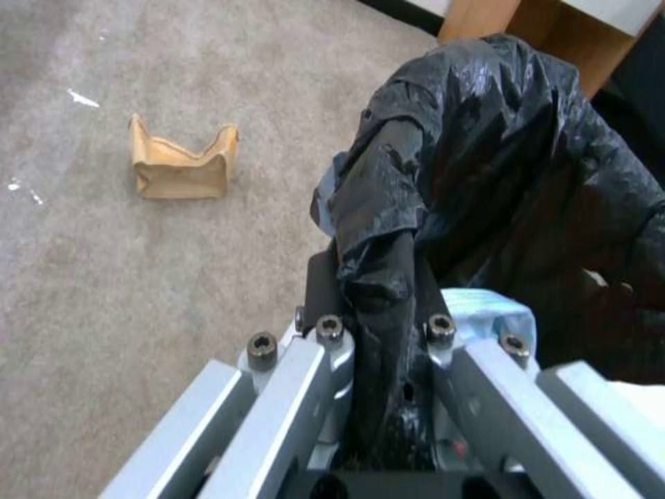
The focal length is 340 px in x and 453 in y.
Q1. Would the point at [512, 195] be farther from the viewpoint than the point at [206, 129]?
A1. no

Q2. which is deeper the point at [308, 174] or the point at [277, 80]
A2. the point at [277, 80]

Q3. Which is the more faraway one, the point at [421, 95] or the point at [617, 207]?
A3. the point at [617, 207]

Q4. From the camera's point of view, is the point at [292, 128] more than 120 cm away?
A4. no

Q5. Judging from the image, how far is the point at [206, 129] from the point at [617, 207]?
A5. 62.7 cm

